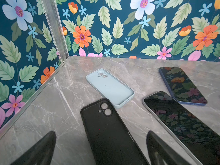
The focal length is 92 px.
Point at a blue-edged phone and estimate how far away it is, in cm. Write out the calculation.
Location: (181, 85)
Endpoints: (164, 66), (194, 104)
Span in the image = √((194 − 164)² + (104 − 66)²) = 48 px
Actual span ≈ 14.3 cm
Distance from the camera = focal length × actual span ÷ span in the image = 92 × 14.3 ÷ 48 = 27.4 cm
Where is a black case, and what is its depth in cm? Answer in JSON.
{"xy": [110, 128], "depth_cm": 18.4}
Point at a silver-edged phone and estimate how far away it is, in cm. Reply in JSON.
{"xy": [181, 125], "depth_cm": 18.0}
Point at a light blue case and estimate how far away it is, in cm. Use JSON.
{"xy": [110, 86], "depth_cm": 27.2}
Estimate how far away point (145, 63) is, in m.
0.370
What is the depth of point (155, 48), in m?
0.409
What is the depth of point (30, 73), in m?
0.324
